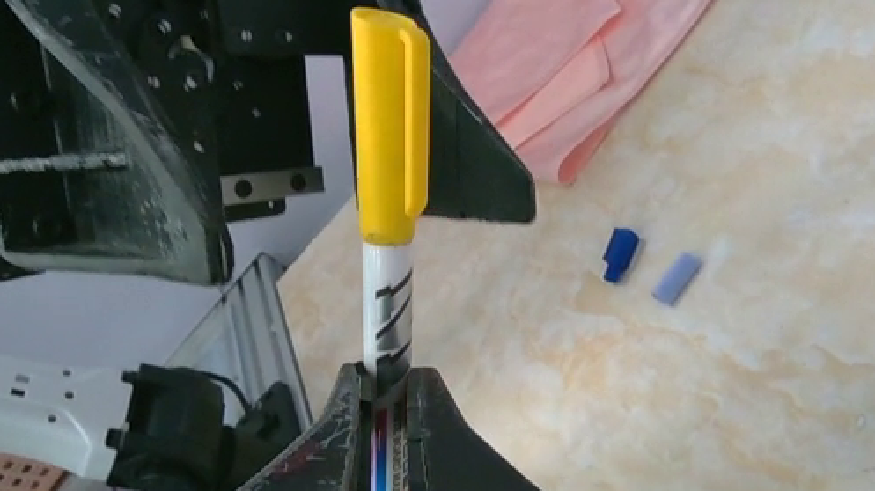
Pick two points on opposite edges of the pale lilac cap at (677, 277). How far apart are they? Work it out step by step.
Physical size ≈ 3.3 cm
Edges: (659, 302), (694, 255)
Size in the image = √((694 − 659)² + (302 − 255)²) = 59 px
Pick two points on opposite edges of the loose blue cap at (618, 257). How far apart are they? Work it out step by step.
Physical size ≈ 3.3 cm
Edges: (609, 280), (630, 229)
Size in the image = √((630 − 609)² + (280 − 229)²) = 55 px
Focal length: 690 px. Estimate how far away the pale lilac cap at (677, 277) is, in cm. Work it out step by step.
Depth = focal length × physical size ÷ size in the image = 690 × 3.3 ÷ 59 = 38.6 cm
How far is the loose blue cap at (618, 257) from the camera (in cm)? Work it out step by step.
Depth = focal length × physical size ÷ size in the image = 690 × 3.3 ÷ 55 = 41.4 cm
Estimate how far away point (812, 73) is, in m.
0.395
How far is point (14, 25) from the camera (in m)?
0.160
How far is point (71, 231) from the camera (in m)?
0.169
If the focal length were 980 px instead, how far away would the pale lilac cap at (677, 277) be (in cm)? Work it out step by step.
Depth = focal length × physical size ÷ size in the image = 980 × 3.3 ÷ 59 = 54.8 cm
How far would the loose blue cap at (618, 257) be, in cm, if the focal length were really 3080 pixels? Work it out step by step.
Depth = focal length × physical size ÷ size in the image = 3080 × 3.3 ÷ 55 = 184.8 cm
